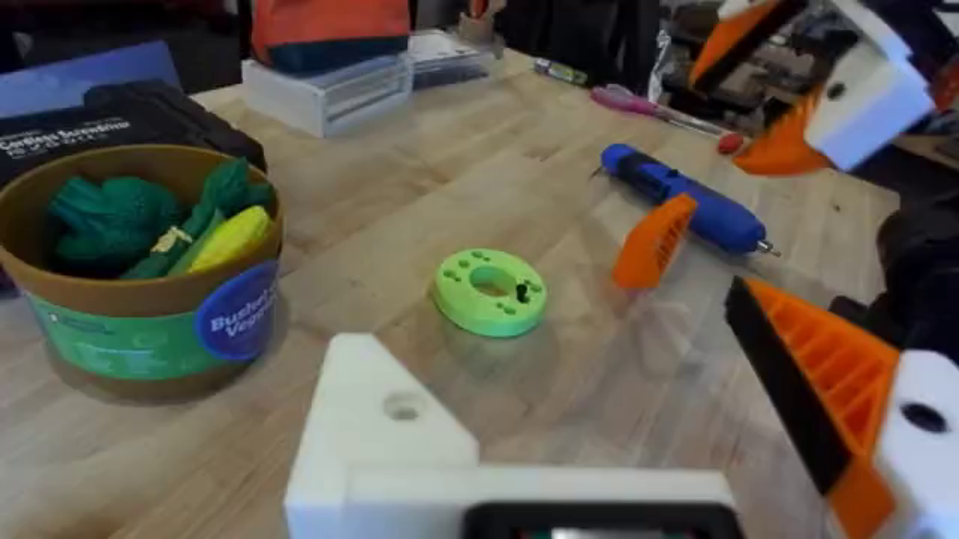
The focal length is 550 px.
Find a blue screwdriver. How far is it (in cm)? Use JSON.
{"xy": [724, 223], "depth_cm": 54.7}
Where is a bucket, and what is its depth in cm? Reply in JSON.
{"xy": [155, 339], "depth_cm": 27.3}
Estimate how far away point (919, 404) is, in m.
0.116
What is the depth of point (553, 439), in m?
0.342
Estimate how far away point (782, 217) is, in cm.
66.0
